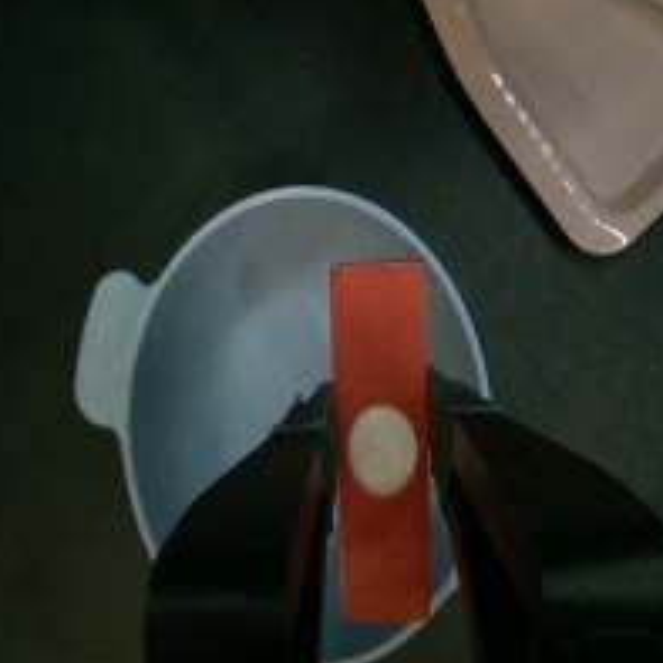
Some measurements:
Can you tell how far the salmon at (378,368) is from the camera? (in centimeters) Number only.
13.1
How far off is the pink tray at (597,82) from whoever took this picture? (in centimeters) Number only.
21.2
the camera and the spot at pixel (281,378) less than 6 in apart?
no
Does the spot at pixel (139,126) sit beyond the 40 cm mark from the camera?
no
